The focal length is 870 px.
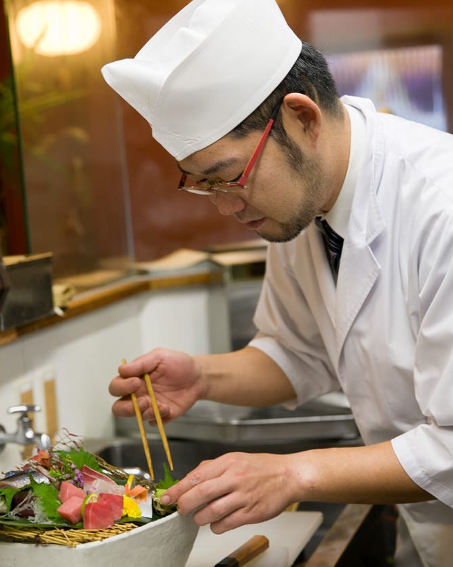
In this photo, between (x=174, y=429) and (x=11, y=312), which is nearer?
(x=11, y=312)

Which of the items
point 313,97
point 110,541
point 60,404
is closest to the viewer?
point 110,541

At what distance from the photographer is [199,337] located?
2.81 meters

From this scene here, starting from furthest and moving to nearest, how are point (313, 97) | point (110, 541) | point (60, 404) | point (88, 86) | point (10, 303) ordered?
point (88, 86), point (60, 404), point (10, 303), point (313, 97), point (110, 541)

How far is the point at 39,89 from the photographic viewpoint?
7.37 ft

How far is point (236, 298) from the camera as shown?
8.70 ft

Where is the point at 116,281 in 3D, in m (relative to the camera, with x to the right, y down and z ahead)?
(-0.33, -0.01, 2.65)

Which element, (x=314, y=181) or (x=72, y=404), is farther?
(x=72, y=404)

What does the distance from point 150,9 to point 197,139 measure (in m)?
1.39

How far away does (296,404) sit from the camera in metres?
1.89

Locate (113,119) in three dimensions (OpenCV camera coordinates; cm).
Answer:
(-35, -51, 271)

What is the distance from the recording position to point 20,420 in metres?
1.74

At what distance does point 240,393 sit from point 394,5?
1467 millimetres

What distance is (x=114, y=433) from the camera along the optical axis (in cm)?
249

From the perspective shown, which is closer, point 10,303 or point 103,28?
point 10,303

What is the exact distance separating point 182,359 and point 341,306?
326mm

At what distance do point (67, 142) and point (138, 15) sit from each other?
522 millimetres

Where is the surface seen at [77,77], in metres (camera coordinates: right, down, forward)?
(-0.42, -0.58, 2.47)

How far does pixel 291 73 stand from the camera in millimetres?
1433

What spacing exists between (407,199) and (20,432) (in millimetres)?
880

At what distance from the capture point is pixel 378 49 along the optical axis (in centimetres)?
269

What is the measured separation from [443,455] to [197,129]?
0.64 m

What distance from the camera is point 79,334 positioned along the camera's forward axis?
2276mm
